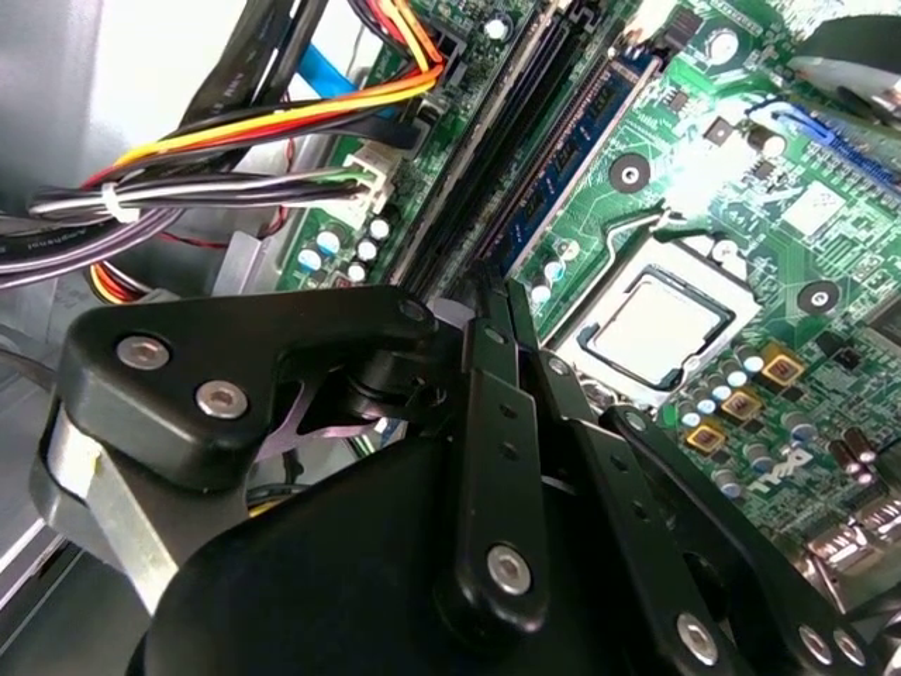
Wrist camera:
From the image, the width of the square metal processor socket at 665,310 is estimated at 2.2 inches.
